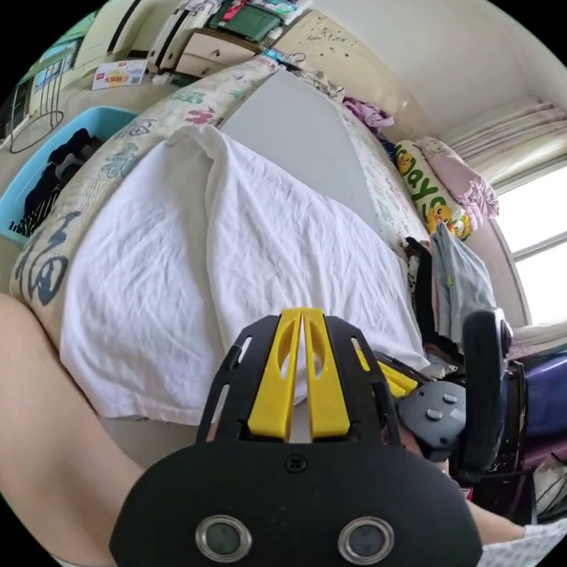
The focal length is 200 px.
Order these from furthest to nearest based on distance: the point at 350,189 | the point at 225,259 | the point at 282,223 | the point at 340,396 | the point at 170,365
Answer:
the point at 350,189 > the point at 282,223 > the point at 225,259 > the point at 170,365 > the point at 340,396

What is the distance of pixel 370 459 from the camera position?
39mm

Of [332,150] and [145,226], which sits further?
[332,150]

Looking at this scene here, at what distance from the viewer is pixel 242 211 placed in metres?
0.284

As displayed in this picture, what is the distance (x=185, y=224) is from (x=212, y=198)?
0.058 m

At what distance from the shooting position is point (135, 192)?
0.765ft

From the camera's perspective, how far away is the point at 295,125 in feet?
1.931

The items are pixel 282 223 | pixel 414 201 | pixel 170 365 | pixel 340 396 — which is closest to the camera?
pixel 340 396

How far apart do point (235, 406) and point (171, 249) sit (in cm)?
23.9

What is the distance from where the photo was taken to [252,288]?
10.86 inches

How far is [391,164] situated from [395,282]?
64.28 inches

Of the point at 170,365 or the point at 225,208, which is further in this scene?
the point at 225,208

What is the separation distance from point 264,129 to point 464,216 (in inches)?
66.96

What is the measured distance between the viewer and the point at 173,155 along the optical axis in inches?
11.46

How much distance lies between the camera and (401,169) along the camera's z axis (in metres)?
1.620

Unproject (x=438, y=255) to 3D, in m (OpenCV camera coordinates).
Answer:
(0.591, -0.125, 0.634)

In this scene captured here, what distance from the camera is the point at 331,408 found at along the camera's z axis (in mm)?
62

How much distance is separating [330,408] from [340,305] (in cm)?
32.8

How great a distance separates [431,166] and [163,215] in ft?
6.936

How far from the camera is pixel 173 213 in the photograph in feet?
0.854

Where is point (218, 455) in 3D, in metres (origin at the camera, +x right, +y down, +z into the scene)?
(-0.020, 0.049, 0.043)

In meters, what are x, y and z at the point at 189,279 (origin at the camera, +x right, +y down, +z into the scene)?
(-0.119, -0.007, 0.243)

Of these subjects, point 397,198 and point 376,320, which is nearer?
point 376,320
